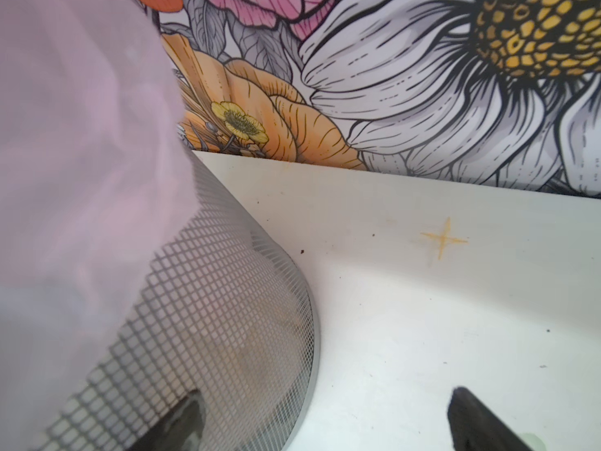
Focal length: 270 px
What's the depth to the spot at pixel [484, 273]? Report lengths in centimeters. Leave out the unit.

18.7

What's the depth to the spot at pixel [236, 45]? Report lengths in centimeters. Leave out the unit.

22.0

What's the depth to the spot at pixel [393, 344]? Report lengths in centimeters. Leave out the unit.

19.3

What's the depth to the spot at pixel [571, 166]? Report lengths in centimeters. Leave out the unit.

18.2

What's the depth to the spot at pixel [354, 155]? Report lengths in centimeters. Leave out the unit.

27.0

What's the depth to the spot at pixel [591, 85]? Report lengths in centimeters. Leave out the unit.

13.8

